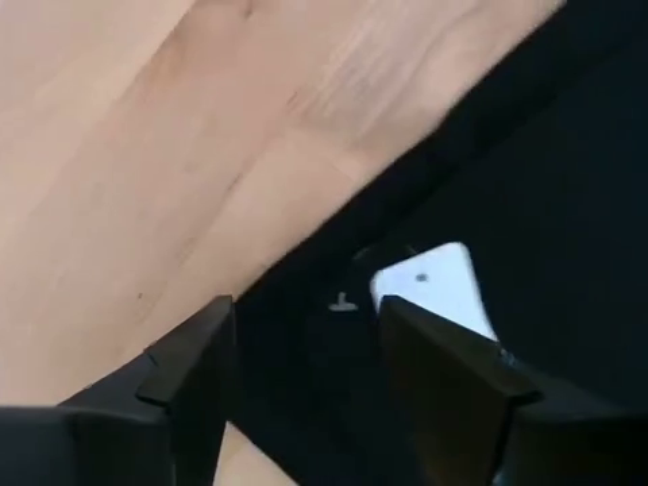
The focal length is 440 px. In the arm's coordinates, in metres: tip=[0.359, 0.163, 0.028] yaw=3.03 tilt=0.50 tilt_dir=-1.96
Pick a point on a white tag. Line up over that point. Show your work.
White tag: pixel (434, 288)
Going straight down, the gripper lands at: (282, 320)
Gap right in the picture ≈ 0.053 m
Gap up in the picture ≈ 0.010 m
Picture right, in the arm's axes = (cos(yaw), sin(yaw)) = (cos(3.03), sin(3.03)) = (-0.994, 0.111)
Picture up, in the arm's axes = (-sin(yaw), cos(yaw)) = (-0.111, -0.994)
Move = gap right × picture right + gap up × picture up = 0.053 × (-0.994, 0.111) + 0.010 × (-0.111, -0.994) = (-0.054, -0.004) m
Goal = tip + move = (0.359, 0.163) + (-0.054, -0.004) = (0.305, 0.159) m
Length of the move = √((-0.054)² + (-0.004)²) = 0.054 m
Already lined up (within 0.02 m)? 0.054 ≥ 0.02, so no
